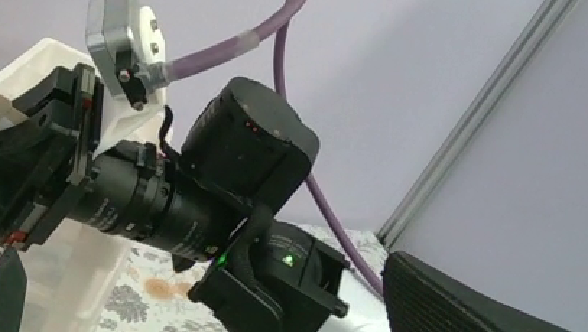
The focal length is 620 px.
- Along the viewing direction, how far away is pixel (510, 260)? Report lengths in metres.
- 1.065 m
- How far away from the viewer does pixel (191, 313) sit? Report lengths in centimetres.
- 79.2 cm
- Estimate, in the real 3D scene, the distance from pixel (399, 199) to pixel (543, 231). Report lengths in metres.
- 0.276 m
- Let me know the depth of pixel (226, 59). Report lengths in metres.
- 0.298 m
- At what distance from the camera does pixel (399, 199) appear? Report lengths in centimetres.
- 122.6 cm
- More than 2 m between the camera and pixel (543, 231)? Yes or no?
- No
